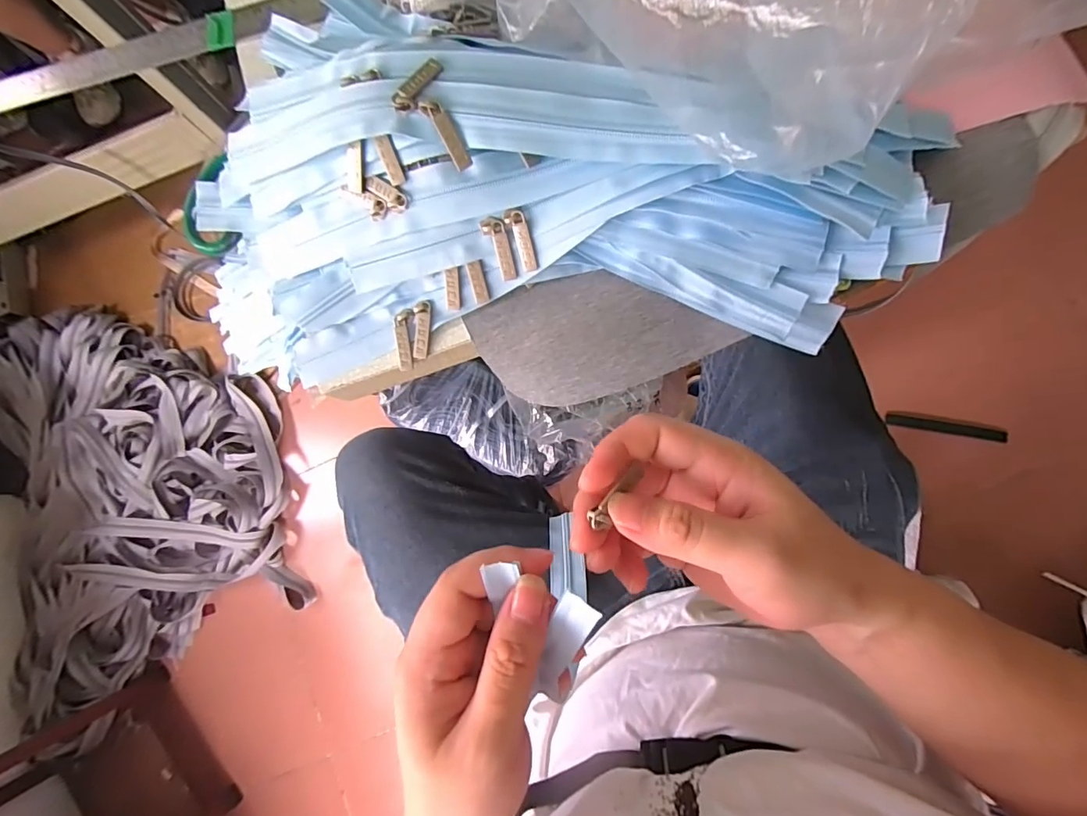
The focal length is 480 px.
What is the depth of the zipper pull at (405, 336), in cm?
32.3
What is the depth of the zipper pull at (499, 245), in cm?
30.1
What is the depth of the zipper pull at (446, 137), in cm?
27.2
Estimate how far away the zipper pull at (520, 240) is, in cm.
29.7
